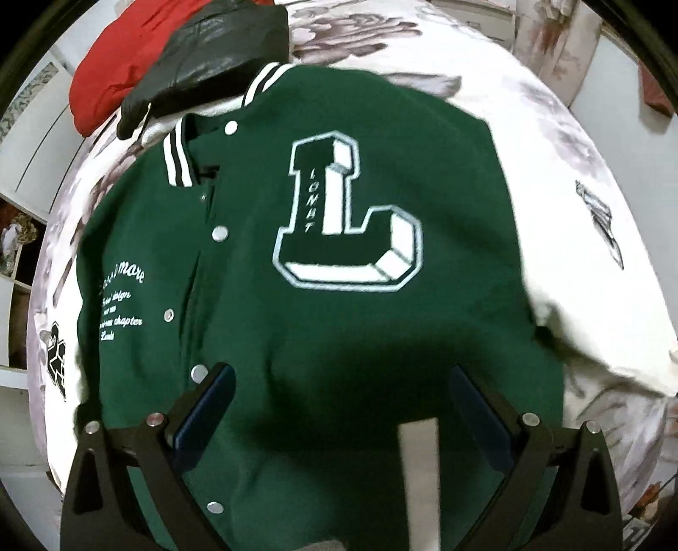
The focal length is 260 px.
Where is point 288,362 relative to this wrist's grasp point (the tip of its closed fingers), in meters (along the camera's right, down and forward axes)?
(-0.034, 0.017, 0.036)

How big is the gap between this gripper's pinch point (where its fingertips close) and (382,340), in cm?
4.0

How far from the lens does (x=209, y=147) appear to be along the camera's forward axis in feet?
0.78

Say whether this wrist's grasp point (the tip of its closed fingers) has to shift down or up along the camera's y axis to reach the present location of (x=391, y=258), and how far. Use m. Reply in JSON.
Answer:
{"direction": "up", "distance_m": 0.053}

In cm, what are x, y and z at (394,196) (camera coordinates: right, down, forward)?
(4.0, -6.5, 17.8)

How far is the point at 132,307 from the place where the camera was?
0.647 ft

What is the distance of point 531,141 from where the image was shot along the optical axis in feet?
0.72

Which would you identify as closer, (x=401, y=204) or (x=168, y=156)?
(x=401, y=204)

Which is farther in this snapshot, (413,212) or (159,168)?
(159,168)

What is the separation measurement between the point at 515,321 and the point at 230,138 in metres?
0.31

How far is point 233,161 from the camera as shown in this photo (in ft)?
0.75

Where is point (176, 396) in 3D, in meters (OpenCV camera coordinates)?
(-0.136, 0.092, 0.172)

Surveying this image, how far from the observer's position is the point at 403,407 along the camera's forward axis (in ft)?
0.48

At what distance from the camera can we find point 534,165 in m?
0.21

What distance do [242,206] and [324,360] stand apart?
150 millimetres

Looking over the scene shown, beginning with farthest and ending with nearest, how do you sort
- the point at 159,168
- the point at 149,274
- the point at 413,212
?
1. the point at 159,168
2. the point at 149,274
3. the point at 413,212

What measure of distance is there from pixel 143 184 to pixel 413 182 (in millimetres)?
313

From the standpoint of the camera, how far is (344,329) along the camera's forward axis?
167 millimetres

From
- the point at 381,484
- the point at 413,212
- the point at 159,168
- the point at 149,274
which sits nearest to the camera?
the point at 381,484

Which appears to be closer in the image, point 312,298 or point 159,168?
point 312,298

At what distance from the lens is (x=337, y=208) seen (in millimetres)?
189

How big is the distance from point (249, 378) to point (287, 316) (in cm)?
5.3

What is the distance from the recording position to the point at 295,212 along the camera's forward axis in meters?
0.20

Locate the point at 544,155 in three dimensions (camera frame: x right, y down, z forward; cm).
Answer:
(25.3, -16.0, 21.2)

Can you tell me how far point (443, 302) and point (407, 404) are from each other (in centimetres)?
6.9

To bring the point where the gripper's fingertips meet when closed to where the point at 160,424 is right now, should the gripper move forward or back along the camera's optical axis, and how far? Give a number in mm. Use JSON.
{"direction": "back", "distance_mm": 69}

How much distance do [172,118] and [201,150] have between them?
0.12 metres
